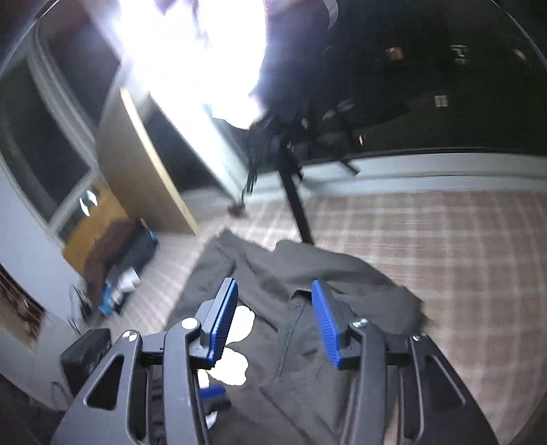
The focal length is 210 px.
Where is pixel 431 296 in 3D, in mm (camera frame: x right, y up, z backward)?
(163, -70, -162)

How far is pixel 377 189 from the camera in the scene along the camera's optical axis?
0.977 feet

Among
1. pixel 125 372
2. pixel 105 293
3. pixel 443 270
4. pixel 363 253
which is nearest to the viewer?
pixel 125 372

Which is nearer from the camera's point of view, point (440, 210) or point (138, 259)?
point (440, 210)

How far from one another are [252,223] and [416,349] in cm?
43.0

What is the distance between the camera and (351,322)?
7.2cm

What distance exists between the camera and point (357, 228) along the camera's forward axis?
275 millimetres

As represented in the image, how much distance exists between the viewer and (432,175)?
0.250 metres

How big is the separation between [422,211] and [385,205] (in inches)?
2.30

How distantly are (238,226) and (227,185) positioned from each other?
11.0 cm

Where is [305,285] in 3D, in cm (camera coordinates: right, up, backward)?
(3.8, -6.6, -23.8)

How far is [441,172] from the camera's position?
0.241 meters

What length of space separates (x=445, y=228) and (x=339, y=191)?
0.188m

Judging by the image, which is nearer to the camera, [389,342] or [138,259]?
[389,342]

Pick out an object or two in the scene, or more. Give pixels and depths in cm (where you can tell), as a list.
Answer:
- wooden board (150, 171)
- bed (444, 240): 18.7 cm

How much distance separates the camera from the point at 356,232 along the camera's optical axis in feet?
0.894

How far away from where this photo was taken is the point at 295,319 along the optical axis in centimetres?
20.7

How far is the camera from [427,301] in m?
0.163
